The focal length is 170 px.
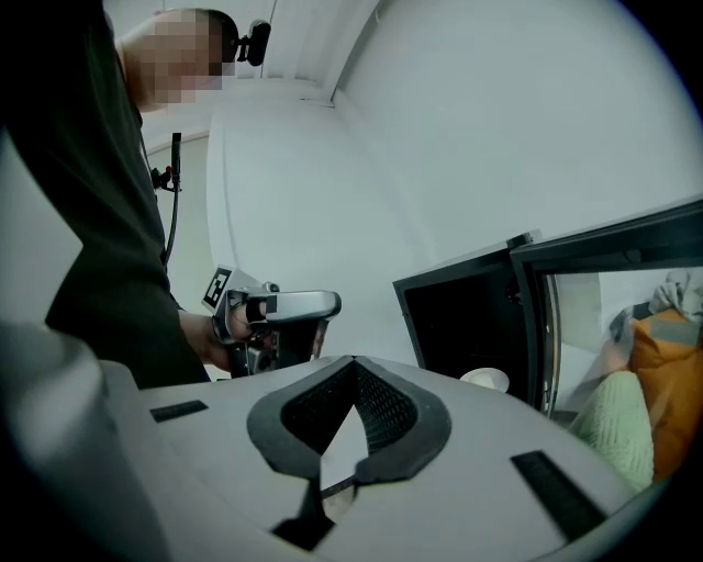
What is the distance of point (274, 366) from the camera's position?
18.6 cm

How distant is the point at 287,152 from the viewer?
2.779 feet

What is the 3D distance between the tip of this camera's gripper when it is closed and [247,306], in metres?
0.130

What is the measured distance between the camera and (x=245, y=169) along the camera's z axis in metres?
0.723

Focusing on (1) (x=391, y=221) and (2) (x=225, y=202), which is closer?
(2) (x=225, y=202)

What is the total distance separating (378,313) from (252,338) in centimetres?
71.8

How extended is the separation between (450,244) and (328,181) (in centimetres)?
77.3

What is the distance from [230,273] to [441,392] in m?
0.229

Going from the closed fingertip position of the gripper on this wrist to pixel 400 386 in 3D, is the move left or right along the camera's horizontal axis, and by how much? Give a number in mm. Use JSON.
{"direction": "right", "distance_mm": 29}

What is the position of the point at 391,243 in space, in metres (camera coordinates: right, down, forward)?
(0.228, -0.207, 0.959)

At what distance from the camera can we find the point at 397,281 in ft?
1.631

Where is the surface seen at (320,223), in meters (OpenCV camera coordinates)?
(-0.170, -0.283, 0.827)

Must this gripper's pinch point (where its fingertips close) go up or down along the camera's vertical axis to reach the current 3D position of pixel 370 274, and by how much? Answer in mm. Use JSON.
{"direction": "up", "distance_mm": 69}

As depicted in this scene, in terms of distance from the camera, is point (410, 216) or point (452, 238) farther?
point (410, 216)

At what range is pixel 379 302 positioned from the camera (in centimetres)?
85.6

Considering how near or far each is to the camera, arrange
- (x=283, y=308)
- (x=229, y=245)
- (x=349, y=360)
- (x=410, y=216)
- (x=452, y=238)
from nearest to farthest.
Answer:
(x=349, y=360)
(x=283, y=308)
(x=229, y=245)
(x=452, y=238)
(x=410, y=216)

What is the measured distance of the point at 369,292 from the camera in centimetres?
84.9

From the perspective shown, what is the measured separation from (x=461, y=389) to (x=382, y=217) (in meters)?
1.018

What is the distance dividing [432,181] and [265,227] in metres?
0.881

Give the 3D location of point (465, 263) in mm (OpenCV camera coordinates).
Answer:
(224, -28, 295)

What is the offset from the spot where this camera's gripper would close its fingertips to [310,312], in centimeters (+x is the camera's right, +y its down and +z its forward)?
(-3.6, -1.9, 5.4)

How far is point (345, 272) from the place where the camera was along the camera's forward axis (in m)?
0.824

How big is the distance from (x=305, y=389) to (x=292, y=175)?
1044 millimetres

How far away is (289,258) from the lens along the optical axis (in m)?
0.732

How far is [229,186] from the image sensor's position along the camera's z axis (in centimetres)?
67.3

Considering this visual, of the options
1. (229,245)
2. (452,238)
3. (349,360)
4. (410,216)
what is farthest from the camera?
(410,216)

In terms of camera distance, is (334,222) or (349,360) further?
(334,222)
